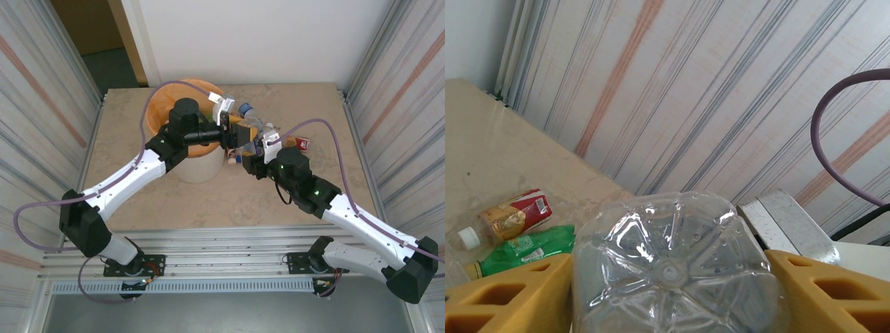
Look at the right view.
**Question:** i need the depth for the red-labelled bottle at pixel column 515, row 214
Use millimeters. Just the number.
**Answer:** 408

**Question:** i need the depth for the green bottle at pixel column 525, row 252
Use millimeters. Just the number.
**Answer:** 401

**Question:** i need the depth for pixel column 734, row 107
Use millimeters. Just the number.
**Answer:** 597

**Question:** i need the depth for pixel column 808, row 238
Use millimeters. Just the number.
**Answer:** 104

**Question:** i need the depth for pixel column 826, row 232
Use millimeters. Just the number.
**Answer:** 658

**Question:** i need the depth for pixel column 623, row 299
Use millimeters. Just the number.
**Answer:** 69

